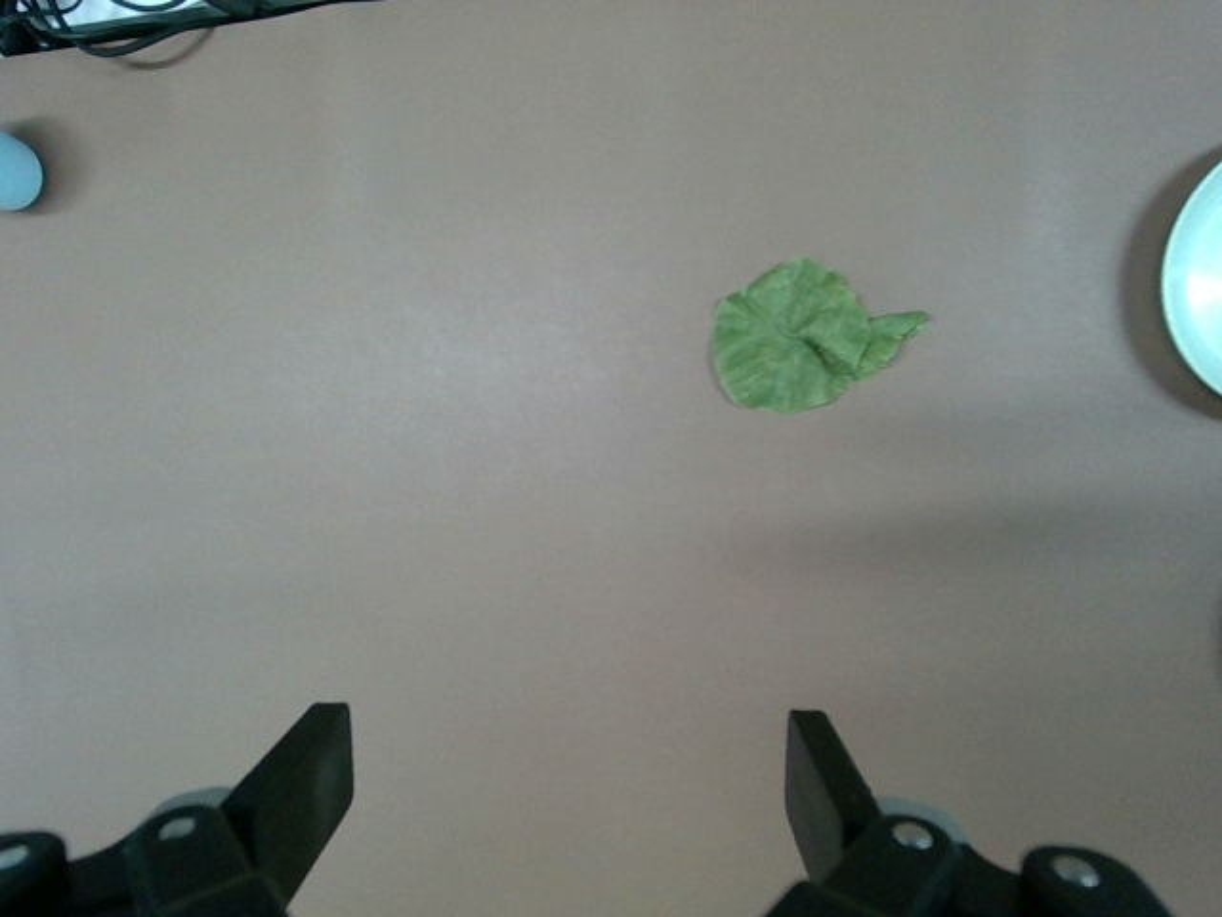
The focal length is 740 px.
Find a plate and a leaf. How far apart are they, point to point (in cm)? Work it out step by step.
Plate: pixel (1194, 247), depth ~ 50.3 cm
Leaf: pixel (795, 339), depth ~ 54.5 cm
Offset in the image plane ~ 27.0 cm
Depth offset = 54.5 - 50.3 = 4.2 cm
Total distance = sqrt(offset in the image plane**2 + depth offset**2) = sqrt(27.0**2 + 4.2**2) = 27.3 cm
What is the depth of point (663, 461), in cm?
57.0
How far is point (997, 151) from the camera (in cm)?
52.1
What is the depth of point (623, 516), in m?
0.578
